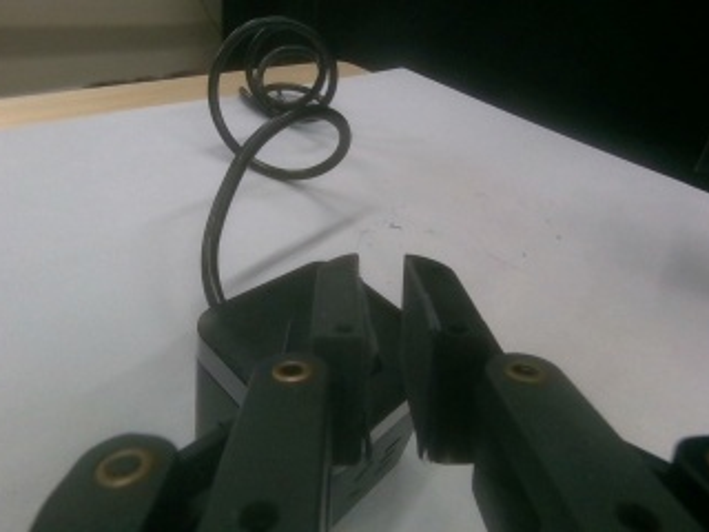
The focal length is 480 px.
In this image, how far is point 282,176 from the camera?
323mm

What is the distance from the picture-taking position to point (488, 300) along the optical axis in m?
0.273

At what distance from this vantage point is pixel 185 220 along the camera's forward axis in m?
0.271

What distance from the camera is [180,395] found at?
183mm

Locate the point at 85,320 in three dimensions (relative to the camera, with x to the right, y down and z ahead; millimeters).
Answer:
(-115, 23, 200)

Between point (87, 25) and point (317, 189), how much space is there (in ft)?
4.446

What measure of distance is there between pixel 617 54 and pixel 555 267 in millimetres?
534

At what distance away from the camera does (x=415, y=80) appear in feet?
1.907

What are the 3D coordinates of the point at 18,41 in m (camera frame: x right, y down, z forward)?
(-0.864, -0.579, 1.193)

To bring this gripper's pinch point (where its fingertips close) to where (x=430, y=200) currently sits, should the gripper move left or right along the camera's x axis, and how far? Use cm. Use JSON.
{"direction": "right", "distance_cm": 5.0}

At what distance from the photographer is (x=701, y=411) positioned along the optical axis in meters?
0.241

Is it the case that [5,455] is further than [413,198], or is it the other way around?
[413,198]

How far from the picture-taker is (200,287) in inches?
9.10

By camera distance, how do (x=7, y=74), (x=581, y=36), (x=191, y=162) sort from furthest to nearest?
(x=7, y=74) → (x=581, y=36) → (x=191, y=162)

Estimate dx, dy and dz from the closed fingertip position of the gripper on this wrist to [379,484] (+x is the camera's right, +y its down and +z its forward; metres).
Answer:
(0.004, 0.071, 0.059)

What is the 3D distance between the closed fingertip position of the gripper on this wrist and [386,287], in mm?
149

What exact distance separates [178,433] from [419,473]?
0.090 meters

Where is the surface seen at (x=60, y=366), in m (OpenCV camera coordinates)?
(-0.114, 0.039, 0.181)

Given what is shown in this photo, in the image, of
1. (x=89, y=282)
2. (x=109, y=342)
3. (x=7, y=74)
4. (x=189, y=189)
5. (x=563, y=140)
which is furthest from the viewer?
(x=7, y=74)

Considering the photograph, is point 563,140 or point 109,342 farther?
point 563,140

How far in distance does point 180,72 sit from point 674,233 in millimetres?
1609

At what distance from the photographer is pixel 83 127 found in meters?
0.328

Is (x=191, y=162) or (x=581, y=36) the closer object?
(x=191, y=162)

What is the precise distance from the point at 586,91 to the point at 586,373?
624mm

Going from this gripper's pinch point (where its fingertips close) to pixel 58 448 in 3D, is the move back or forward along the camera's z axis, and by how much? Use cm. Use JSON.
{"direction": "forward", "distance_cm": 4.3}

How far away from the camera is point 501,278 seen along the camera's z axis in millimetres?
294

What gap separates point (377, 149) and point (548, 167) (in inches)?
6.58
